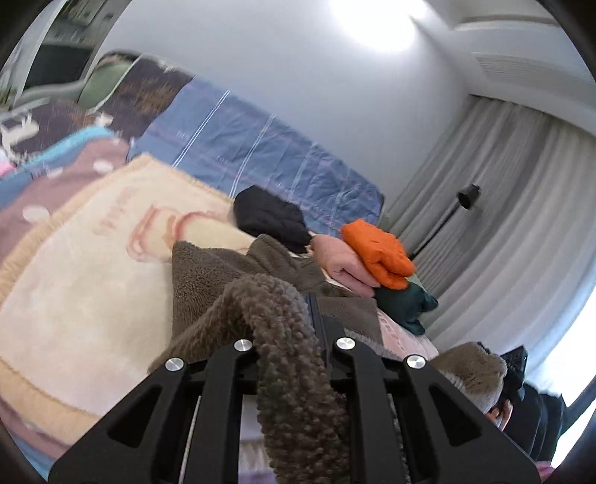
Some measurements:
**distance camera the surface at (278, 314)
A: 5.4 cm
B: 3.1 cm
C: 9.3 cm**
C: 9.3 cm

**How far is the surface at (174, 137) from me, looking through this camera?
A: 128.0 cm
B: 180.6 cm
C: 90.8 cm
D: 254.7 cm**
C: 90.8 cm

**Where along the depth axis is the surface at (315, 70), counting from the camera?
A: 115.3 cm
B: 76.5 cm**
A: 115.3 cm

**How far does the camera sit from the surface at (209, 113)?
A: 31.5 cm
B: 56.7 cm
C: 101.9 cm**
C: 101.9 cm

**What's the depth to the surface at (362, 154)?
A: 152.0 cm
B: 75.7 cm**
A: 152.0 cm

